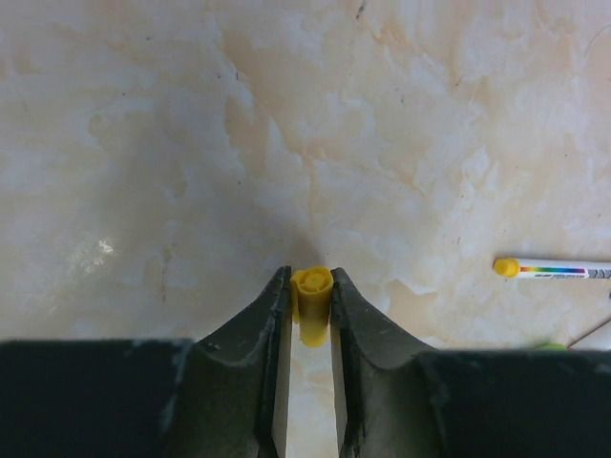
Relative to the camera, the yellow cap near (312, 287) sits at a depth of 12.5 cm.
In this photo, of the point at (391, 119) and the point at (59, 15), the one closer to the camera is the point at (59, 15).
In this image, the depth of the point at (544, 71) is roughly 18.7 cm.
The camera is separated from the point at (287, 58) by 13.7 cm.
